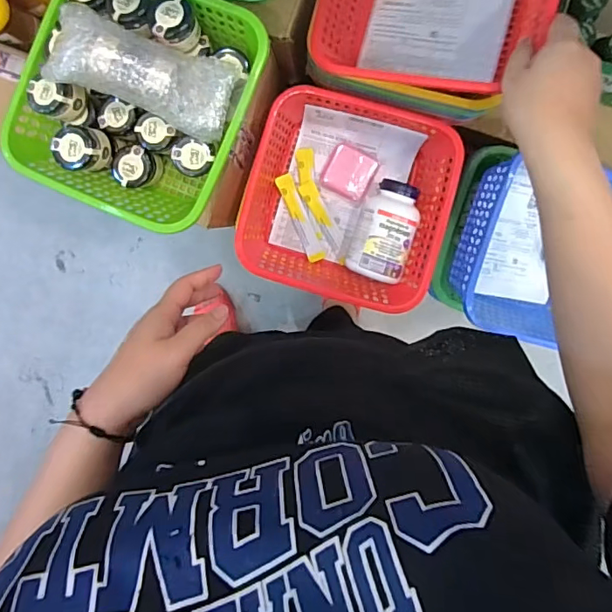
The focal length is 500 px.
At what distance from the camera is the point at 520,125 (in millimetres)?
397

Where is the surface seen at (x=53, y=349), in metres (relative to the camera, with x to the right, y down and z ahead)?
(-0.696, 0.106, 1.376)

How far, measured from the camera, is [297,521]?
9.08 inches

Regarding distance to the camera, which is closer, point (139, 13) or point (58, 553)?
point (58, 553)

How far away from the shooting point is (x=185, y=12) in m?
0.407

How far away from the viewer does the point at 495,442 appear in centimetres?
38.5

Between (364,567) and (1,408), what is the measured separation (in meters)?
1.476

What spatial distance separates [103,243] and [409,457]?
50.00 inches

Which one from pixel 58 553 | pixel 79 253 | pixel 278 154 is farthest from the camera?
pixel 79 253

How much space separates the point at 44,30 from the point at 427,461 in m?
0.480

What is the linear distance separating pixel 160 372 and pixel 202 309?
943mm

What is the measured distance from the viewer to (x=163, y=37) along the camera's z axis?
1.360 feet

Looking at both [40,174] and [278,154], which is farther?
[278,154]

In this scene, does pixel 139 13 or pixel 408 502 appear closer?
pixel 408 502

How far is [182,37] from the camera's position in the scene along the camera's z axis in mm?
423

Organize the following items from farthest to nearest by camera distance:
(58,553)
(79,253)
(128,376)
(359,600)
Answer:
(79,253), (128,376), (58,553), (359,600)

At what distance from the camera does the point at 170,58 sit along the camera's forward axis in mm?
407

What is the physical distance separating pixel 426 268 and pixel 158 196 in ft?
1.008

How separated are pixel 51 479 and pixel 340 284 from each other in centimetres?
34.8

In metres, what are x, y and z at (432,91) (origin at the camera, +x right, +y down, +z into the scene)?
(0.133, -0.228, 0.501)

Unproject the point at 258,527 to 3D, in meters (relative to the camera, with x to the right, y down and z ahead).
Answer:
(-0.021, 0.088, 0.233)

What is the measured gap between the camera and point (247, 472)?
0.271m

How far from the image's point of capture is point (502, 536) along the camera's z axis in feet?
0.720
